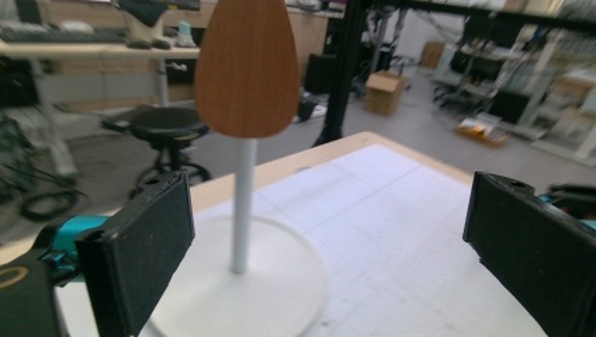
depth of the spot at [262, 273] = 36.3 cm.
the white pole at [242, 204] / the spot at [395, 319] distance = 21.8 cm.
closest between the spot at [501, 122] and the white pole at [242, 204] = The white pole at [242, 204].
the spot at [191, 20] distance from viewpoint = 242.7 cm.
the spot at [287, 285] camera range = 35.2 cm.
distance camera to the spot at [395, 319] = 34.5 cm.
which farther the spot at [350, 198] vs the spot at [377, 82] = The spot at [377, 82].
